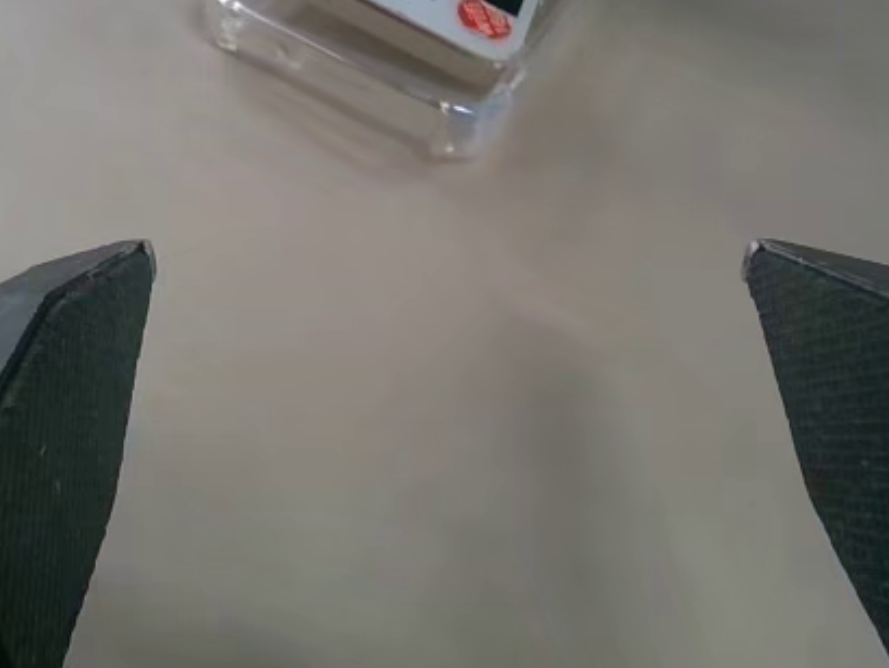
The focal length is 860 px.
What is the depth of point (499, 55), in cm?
15.8
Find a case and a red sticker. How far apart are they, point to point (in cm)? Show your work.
Case: at (449, 120), depth ≈ 15.9 cm
Red sticker: at (484, 18), depth ≈ 16.3 cm
Offset across the image ≈ 2.1 cm
Depth offset = 16.3 − 15.9 = 0.4 cm
Straight-line distance = √(offset across the image² + depth offset²) = √(2.1² + 0.4²) = 2.1 cm
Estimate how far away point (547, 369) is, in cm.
13.2
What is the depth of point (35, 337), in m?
0.068
